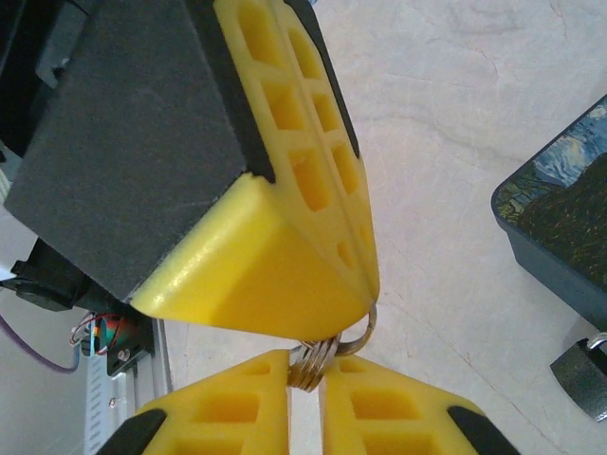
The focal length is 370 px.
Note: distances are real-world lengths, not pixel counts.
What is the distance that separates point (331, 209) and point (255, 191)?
2.1cm

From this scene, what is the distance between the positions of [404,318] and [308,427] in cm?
10.8

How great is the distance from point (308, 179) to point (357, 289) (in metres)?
0.021

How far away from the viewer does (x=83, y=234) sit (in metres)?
0.061

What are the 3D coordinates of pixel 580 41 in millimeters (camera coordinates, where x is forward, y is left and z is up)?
(290, -221, 147)

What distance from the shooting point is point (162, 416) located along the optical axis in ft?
0.203

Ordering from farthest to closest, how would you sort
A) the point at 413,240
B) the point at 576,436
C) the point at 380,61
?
the point at 380,61 → the point at 413,240 → the point at 576,436

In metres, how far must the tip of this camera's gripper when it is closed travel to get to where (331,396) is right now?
0.026

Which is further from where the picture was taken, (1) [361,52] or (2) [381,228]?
(1) [361,52]

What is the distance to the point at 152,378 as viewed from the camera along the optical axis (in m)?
0.395

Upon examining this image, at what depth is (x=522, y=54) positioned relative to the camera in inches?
12.41

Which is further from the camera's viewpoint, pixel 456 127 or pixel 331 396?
pixel 456 127

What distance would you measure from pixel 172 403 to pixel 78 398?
19.54 inches

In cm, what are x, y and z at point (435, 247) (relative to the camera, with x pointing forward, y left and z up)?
(28.3, -10.4, -1.4)

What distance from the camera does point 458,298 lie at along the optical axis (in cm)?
25.7

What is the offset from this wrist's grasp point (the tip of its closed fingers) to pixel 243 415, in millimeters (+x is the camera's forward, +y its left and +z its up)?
(-21, 12, -1)

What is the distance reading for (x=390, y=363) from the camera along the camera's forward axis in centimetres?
26.4

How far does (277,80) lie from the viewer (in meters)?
0.060

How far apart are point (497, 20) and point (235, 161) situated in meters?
0.405

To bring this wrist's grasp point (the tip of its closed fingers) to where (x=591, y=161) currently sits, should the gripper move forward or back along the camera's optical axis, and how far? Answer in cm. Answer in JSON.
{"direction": "forward", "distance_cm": 8.5}

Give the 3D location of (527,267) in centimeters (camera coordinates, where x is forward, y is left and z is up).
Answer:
(23.2, -14.4, -2.4)

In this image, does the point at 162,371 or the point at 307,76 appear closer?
the point at 307,76

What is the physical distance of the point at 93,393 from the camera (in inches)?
17.37

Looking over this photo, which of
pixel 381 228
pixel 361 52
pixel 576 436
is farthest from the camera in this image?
pixel 361 52

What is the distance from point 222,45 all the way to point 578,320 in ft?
0.824

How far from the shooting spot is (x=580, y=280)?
0.161 metres

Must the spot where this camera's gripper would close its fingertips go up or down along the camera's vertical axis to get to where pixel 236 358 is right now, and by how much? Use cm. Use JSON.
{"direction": "down", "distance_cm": 8.5}
